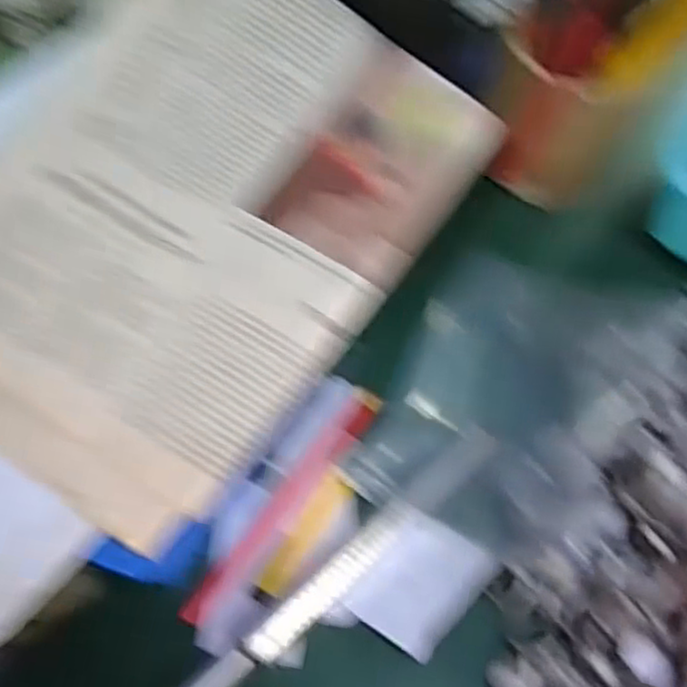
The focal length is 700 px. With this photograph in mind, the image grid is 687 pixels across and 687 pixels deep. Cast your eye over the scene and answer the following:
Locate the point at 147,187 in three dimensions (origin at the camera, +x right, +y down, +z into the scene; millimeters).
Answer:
(-97, -75, 358)

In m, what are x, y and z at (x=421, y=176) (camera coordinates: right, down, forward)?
(0.040, -0.083, 0.374)

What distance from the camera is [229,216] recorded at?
35.2cm

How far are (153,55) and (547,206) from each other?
27.2 cm

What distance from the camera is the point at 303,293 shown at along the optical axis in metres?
0.335

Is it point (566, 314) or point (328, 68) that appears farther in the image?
point (566, 314)

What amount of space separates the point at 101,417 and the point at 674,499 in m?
0.279

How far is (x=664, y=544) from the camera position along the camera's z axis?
349mm

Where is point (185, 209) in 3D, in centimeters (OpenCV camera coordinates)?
(-7.7, -6.4, 35.4)

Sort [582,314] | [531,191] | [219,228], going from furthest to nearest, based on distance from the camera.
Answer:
[531,191] → [582,314] → [219,228]

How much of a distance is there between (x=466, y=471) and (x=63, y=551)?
0.722 ft

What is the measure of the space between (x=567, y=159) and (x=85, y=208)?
1.016ft

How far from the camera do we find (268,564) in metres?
0.365

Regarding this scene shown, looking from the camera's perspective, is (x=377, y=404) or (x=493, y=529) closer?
(x=493, y=529)

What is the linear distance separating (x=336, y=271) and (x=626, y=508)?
197mm

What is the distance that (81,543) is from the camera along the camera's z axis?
28.3 cm

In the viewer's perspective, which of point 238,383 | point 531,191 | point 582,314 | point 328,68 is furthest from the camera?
point 531,191

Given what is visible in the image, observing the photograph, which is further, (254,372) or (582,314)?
(582,314)

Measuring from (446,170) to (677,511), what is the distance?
8.15 inches

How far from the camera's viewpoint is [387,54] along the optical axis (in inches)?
15.33

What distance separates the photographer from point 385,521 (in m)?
0.378

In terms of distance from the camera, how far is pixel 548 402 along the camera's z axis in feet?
1.348

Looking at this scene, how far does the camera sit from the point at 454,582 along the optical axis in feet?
1.158
